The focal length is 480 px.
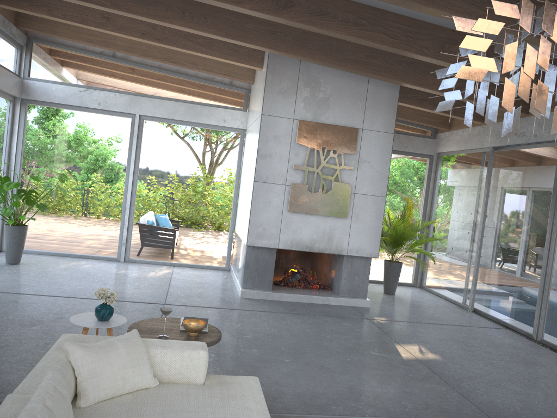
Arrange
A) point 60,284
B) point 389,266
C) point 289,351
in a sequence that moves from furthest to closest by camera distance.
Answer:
point 389,266
point 60,284
point 289,351

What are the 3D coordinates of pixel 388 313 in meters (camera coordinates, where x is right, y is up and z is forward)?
(1.63, -1.55, 7.18)

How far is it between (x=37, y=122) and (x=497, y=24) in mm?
8517

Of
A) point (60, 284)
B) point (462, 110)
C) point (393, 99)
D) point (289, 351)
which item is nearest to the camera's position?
point (289, 351)

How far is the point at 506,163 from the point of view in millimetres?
7642

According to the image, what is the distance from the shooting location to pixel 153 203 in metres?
8.86

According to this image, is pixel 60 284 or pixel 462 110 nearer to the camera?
pixel 60 284

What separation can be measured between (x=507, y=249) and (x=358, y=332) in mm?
3045

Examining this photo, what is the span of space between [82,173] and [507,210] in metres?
7.18

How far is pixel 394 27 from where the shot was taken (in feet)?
17.6

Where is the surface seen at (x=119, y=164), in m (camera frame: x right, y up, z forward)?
(-2.87, 0.80, 8.72)

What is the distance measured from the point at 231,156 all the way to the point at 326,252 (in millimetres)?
2909

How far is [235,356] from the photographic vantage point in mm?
4624

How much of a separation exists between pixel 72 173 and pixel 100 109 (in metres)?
1.26

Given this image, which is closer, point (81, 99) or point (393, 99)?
point (393, 99)

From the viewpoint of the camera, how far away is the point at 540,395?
14.9 ft

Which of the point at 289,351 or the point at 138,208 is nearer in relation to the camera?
the point at 289,351

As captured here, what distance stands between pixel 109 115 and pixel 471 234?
6.67 m

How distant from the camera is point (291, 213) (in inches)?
280

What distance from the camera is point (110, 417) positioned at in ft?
8.50

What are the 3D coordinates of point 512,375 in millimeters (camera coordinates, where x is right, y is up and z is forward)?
(2424, -1730, 5005)

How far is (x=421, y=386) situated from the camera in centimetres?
442

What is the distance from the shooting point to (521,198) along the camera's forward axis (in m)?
7.21
